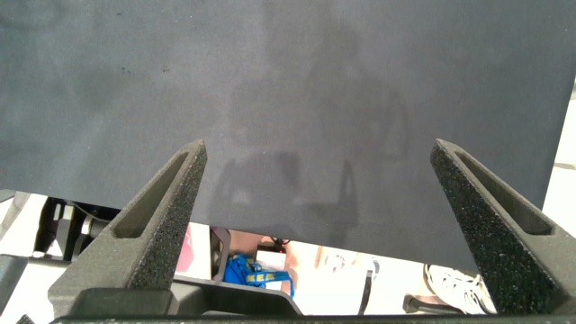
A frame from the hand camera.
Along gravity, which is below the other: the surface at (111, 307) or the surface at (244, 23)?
The surface at (244, 23)
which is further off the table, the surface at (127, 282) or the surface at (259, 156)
The surface at (127, 282)
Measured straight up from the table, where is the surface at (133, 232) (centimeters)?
18 cm
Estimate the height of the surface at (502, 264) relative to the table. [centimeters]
19 cm
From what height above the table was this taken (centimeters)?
26 cm
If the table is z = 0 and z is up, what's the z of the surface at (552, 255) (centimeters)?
20 cm
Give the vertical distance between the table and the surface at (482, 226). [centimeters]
18 cm
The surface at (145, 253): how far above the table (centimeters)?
19 cm
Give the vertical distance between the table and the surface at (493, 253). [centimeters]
18 cm
